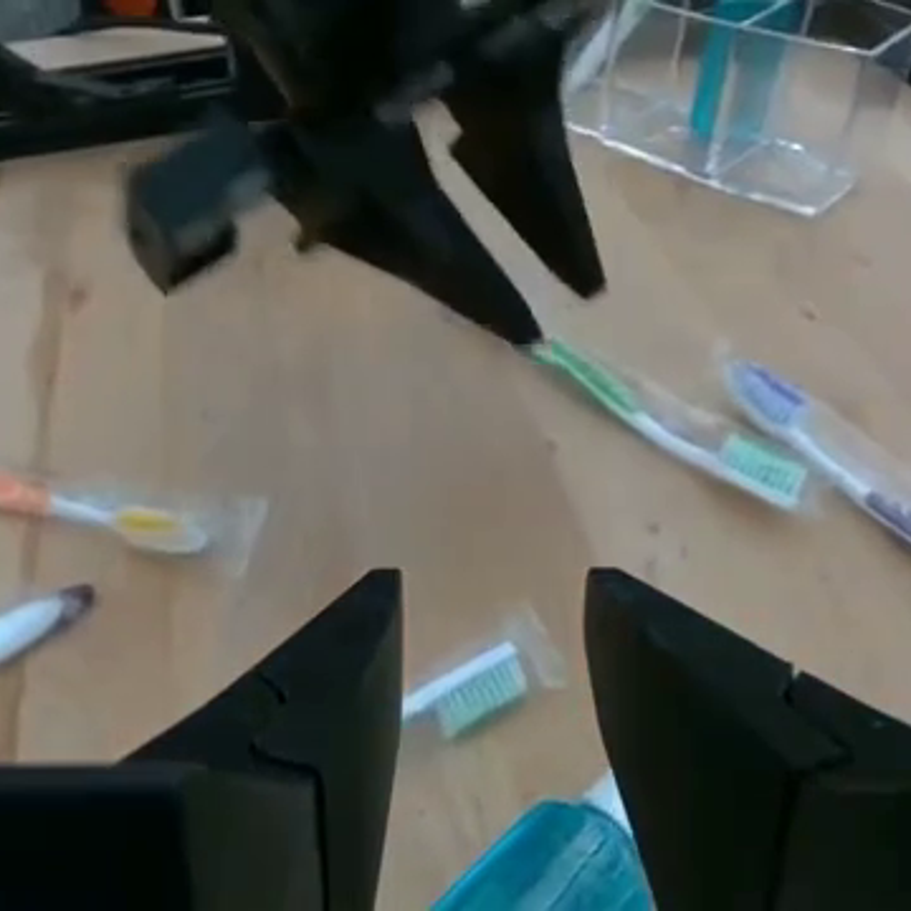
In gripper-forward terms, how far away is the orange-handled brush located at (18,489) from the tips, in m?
Close to 0.179 m.
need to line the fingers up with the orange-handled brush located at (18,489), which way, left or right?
Looks like left.
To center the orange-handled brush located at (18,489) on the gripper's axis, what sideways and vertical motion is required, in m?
Move 0.156 m to the left and 0.059 m down.
